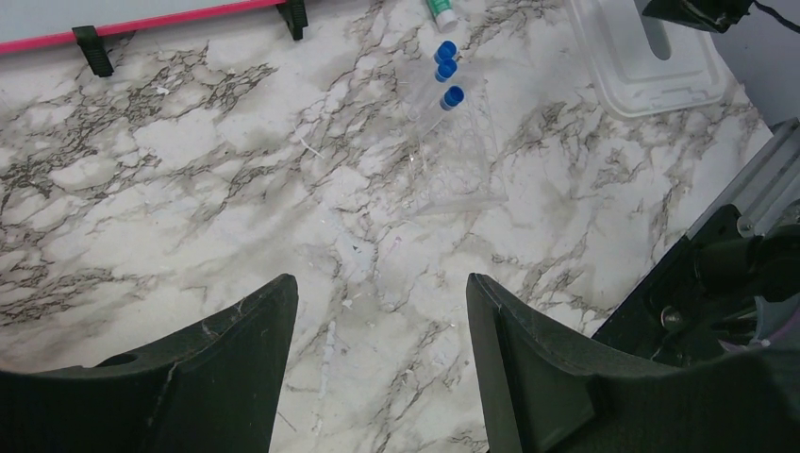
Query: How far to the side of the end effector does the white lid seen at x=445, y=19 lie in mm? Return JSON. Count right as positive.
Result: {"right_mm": 51}
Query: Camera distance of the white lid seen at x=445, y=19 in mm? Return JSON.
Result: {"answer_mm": 403}
